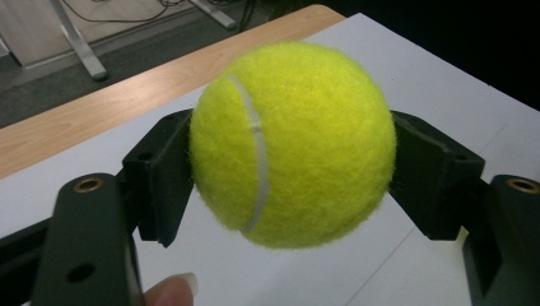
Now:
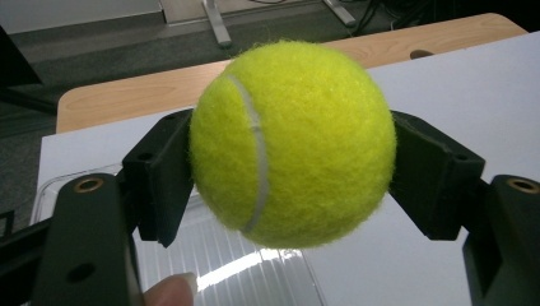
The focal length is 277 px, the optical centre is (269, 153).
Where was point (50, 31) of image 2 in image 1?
out of view
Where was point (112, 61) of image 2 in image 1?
out of view
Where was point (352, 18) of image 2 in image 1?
[231, 20]
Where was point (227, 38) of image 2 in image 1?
[101, 69]
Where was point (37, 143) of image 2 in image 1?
out of view
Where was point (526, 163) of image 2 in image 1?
hidden
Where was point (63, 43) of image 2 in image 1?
out of view
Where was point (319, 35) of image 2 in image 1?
[202, 43]
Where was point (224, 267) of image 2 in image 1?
out of view
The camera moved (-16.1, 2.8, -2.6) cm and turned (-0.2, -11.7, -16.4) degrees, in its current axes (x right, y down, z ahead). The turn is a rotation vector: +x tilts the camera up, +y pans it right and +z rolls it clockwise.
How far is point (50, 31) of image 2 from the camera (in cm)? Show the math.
In image 1: out of view, so can't triangulate
Depth ≈ 143.6 cm
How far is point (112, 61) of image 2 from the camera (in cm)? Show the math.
In image 1: out of view, so can't triangulate
Depth ≈ 136.6 cm
